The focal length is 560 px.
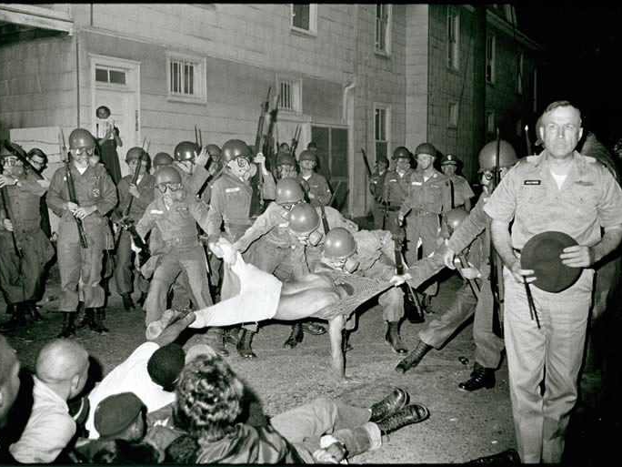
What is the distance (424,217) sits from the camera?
9.05 m

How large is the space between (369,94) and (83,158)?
12103 millimetres

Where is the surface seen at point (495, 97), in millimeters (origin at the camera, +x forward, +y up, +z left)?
(26028, 6292, -8546)

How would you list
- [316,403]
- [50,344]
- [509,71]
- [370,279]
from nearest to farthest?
[50,344] → [316,403] → [370,279] → [509,71]

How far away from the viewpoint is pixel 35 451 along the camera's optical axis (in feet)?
9.27

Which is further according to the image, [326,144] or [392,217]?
[326,144]

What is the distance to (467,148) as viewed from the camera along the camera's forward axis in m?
23.7

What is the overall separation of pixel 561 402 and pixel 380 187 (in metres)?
10.7

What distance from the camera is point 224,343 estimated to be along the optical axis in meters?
6.53

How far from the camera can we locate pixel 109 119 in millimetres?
10331

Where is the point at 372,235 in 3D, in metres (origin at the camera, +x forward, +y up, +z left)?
(6.15, -0.02, -0.68)

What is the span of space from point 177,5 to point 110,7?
1.77 metres

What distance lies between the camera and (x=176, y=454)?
264 cm

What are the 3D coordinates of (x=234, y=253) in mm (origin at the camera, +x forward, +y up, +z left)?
(5412, -194, 747)

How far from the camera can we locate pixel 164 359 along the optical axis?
3373 mm

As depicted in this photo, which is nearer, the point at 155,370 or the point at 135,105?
the point at 155,370

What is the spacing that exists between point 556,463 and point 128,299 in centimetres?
621

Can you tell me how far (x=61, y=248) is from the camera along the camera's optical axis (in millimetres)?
6821

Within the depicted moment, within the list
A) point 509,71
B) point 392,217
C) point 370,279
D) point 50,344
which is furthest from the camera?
point 509,71

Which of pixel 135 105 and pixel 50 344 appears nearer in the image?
pixel 50 344

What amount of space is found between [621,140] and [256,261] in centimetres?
457

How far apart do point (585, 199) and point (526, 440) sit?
160cm

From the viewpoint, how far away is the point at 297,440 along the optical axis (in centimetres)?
357
